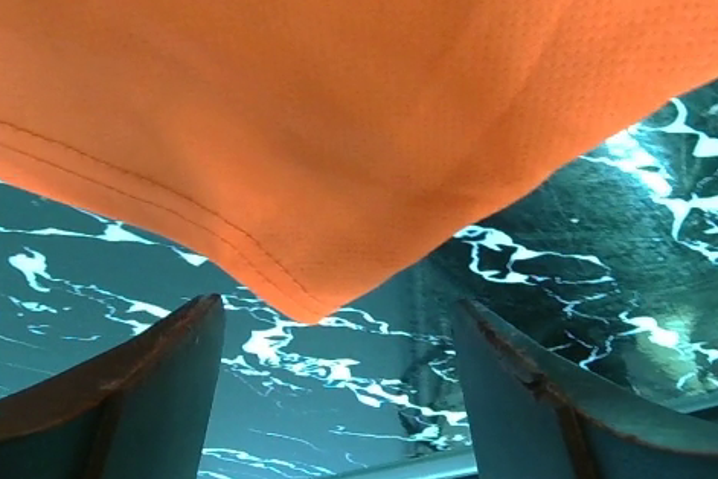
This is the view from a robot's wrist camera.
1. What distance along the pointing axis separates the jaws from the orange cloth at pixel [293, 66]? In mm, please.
around 9 millimetres
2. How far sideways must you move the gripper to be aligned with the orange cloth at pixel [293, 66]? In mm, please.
7 millimetres left
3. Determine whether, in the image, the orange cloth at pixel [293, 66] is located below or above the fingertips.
above
